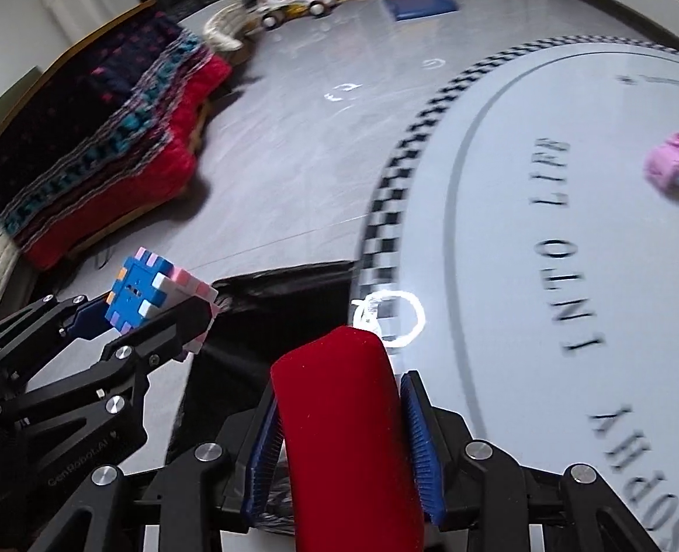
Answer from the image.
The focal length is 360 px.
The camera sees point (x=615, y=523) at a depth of 4 centimeters.
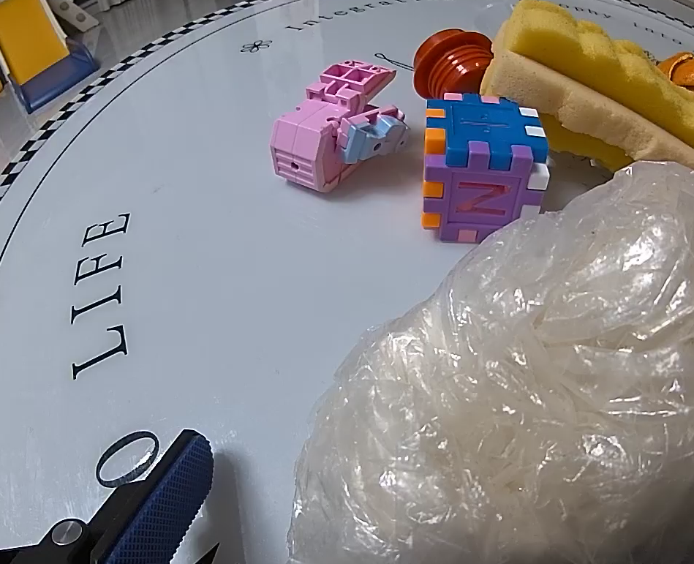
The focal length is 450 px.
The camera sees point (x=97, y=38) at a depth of 195 centimeters.
